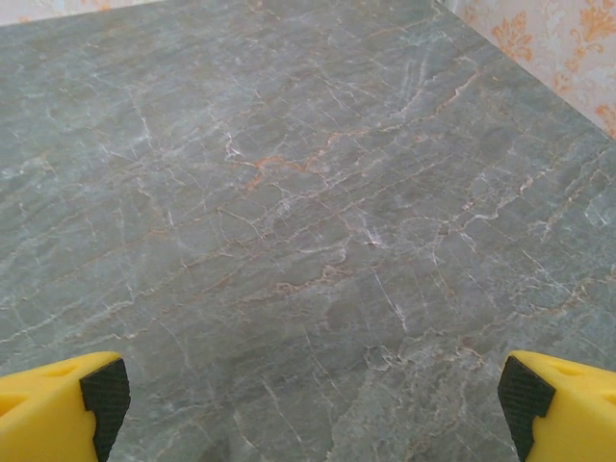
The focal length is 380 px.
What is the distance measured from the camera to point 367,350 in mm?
154

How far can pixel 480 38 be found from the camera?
0.305 metres

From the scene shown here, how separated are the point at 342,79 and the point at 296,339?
0.643ft

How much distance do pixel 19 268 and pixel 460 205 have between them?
224 millimetres

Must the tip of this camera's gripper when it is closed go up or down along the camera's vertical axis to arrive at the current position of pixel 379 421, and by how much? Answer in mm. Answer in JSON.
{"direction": "down", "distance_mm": 36}

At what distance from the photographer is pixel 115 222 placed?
198 millimetres

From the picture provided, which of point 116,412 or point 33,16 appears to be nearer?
point 116,412

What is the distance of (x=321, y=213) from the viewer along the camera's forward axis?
198 millimetres

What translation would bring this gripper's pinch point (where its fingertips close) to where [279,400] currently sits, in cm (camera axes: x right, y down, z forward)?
(-1.3, 3.1, 5.0)

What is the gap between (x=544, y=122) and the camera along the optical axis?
0.239m

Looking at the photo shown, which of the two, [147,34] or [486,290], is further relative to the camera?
[147,34]

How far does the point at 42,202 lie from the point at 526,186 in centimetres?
26.9

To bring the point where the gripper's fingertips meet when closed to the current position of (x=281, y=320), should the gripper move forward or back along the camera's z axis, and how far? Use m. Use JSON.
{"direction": "forward", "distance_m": 0.069}

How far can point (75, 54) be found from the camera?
12.10 inches

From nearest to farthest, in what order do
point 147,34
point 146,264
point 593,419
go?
point 593,419
point 146,264
point 147,34

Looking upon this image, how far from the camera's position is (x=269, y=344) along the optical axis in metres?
0.156

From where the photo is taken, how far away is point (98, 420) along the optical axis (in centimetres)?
8.2

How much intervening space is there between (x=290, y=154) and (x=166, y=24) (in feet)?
0.693

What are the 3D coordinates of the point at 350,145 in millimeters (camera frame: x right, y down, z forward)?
(24, -50, 229)

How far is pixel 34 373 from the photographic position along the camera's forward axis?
0.077 m

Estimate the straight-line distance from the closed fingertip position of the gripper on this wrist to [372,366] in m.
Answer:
0.065

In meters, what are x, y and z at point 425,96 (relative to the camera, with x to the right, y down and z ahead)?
(0.079, -0.091, 0.259)

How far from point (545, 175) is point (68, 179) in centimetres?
27.4

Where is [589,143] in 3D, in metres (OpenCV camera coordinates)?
(0.168, -0.051, 0.226)

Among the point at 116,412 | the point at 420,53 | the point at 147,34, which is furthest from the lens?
the point at 147,34

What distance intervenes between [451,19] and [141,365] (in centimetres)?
35.2

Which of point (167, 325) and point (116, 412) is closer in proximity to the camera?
point (116, 412)
